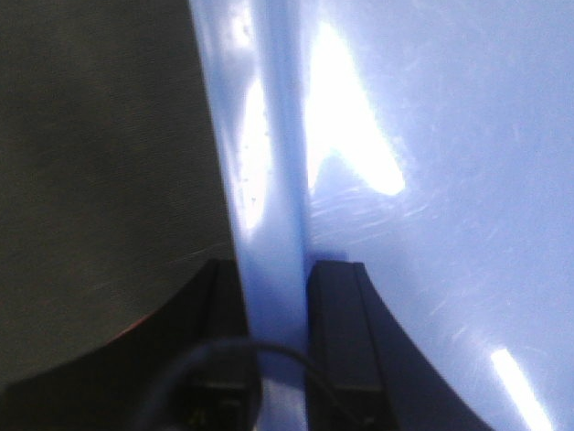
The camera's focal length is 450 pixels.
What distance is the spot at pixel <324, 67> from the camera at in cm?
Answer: 11.9 centimeters.
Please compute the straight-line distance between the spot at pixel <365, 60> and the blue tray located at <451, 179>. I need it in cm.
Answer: 4.1 centimeters.
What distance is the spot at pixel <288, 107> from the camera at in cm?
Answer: 12.3 centimeters.
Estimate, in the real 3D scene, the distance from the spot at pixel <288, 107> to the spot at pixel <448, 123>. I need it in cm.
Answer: 4.4 centimeters.
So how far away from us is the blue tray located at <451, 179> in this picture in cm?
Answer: 12.9 centimeters.
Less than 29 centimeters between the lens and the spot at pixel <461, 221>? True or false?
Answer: True.
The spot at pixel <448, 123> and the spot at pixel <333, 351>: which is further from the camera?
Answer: The spot at pixel <448, 123>.
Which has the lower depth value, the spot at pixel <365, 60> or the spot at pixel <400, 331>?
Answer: The spot at pixel <400, 331>.
